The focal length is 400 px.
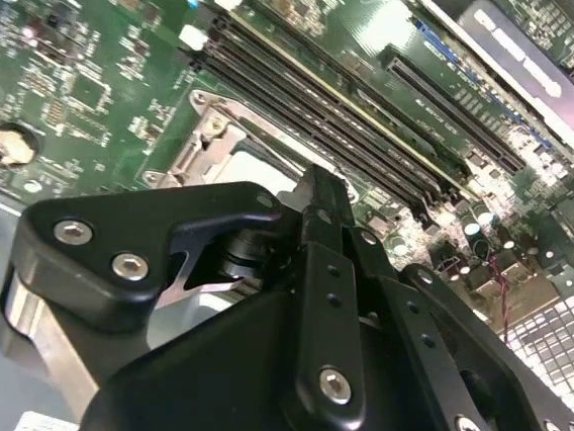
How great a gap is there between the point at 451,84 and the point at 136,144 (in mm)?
159

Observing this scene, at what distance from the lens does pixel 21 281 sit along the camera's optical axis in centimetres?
7.1

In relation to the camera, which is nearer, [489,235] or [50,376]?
[50,376]

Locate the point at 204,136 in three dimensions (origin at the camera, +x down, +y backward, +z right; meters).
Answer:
(-0.040, -0.201, -0.041)

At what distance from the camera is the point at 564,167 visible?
0.208 metres

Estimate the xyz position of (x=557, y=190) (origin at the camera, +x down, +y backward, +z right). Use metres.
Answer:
(-0.014, -0.216, 0.150)

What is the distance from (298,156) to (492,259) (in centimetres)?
12.5

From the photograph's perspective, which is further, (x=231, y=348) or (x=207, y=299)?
(x=207, y=299)

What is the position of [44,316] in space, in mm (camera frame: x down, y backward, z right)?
(18, -70, -42)

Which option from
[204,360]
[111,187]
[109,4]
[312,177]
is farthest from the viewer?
[111,187]

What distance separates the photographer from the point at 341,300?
8.4cm

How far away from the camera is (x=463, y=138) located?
199mm

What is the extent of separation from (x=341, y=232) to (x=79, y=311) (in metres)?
0.072

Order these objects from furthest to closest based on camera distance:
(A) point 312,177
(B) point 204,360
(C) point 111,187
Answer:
(C) point 111,187, (A) point 312,177, (B) point 204,360

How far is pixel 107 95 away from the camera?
195 millimetres

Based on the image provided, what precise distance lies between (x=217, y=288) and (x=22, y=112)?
163mm

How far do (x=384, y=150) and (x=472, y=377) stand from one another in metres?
0.134

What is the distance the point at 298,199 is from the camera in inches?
5.41

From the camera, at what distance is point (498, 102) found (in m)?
0.188

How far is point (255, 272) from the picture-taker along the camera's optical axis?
0.112m

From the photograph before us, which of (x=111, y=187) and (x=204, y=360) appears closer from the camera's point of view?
(x=204, y=360)

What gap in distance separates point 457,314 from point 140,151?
6.87 inches

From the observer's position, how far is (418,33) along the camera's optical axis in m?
0.170
